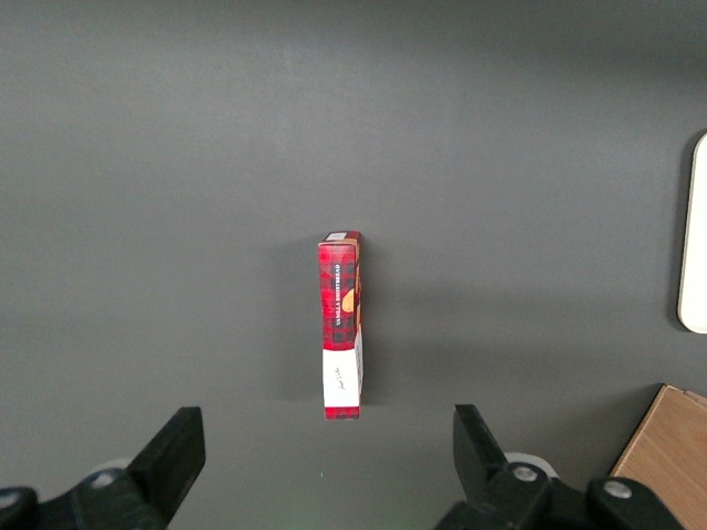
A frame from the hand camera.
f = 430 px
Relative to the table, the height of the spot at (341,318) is 110 mm.
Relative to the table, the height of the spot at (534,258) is 0 mm.
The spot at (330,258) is 120 mm above the table.
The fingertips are 411 mm off the table.
